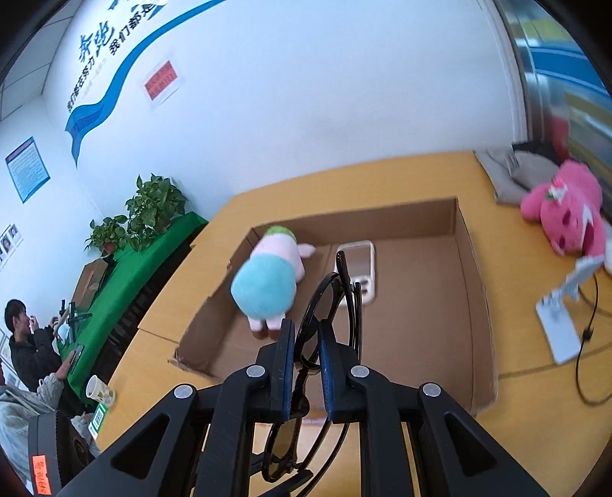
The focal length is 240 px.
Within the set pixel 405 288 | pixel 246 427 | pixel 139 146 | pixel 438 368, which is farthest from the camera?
pixel 139 146

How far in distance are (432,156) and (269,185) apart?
0.69m

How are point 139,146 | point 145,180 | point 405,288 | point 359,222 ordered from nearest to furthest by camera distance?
point 405,288 → point 359,222 → point 139,146 → point 145,180

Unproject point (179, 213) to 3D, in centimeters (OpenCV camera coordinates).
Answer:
(-68.3, -27.7, 115.7)

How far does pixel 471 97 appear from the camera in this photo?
490mm

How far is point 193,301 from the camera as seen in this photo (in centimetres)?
56.1

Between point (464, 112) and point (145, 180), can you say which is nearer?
point (464, 112)

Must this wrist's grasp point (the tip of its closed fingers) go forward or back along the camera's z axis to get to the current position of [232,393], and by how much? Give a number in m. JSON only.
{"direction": "back", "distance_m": 0.065}

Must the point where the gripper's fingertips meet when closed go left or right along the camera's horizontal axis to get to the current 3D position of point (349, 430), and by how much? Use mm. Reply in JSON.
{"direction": "right", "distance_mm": 55}

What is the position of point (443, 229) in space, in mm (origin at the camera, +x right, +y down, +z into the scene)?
(270, -65, 389)

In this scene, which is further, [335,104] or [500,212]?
[335,104]

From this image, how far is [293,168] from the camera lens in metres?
0.92

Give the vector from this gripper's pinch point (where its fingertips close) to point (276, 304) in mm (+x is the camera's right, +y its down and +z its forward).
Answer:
(-41, 27, 225)

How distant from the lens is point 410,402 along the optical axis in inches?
2.50

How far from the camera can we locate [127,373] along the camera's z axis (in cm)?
44.4

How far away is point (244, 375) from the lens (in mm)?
75

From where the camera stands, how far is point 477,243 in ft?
1.16

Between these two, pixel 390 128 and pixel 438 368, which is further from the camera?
pixel 390 128

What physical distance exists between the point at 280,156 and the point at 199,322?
756 millimetres

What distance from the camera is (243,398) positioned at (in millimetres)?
63

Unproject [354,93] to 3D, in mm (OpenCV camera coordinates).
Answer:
(177, -584, 636)

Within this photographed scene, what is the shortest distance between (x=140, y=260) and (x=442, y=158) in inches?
56.87

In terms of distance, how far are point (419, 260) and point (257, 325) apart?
30.1cm

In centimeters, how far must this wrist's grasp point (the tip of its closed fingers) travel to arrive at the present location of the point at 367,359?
20.9

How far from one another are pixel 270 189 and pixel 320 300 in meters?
0.91

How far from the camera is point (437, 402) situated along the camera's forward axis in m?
0.06

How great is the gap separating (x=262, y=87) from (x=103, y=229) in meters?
1.85
